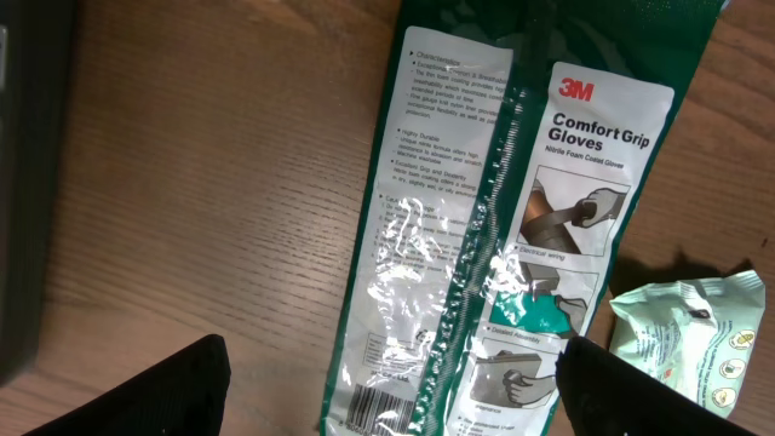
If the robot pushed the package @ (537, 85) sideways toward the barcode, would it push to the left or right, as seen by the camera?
left
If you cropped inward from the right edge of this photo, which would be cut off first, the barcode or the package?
the package
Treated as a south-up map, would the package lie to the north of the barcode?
no
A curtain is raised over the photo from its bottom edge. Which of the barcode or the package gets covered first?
the barcode
